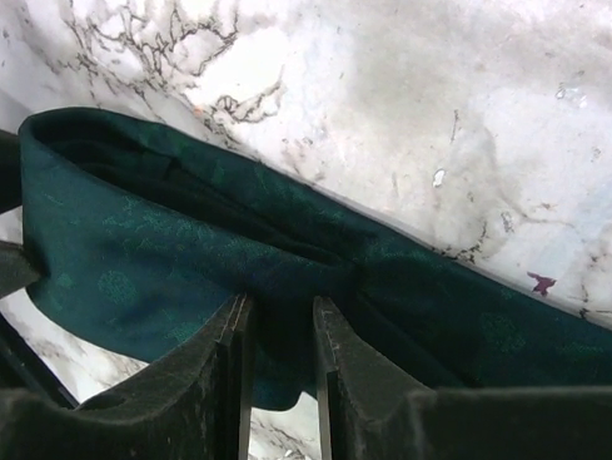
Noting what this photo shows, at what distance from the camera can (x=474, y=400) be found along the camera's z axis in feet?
0.108

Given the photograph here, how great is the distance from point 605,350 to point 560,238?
28mm

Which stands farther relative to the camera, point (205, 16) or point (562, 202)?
point (205, 16)

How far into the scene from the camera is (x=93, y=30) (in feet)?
0.656

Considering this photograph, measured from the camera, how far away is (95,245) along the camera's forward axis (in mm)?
150

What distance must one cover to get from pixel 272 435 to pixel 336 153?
116 millimetres

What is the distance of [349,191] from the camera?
0.498 ft

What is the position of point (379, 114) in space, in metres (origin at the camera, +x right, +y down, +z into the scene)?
(0.021, -0.033, 0.141)

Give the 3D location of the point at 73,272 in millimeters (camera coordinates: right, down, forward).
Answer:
(-75, 14, 156)

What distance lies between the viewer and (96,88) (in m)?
0.206

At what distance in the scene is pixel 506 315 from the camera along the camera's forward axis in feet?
0.414

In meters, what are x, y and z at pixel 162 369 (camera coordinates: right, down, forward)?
(-0.026, 0.025, 0.088)

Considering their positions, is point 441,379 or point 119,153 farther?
point 119,153

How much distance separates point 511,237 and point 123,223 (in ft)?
0.361

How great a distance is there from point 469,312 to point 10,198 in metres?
0.196

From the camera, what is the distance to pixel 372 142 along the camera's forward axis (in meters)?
0.144

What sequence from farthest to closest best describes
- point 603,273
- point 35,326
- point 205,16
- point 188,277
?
1. point 35,326
2. point 205,16
3. point 188,277
4. point 603,273

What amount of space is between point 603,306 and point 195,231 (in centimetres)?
11.0

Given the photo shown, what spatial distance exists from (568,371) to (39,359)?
0.961 feet

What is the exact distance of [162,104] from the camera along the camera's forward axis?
18.8cm

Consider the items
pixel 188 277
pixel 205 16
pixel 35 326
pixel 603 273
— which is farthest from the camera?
pixel 35 326

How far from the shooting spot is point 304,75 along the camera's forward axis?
0.152m

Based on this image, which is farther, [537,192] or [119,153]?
[119,153]
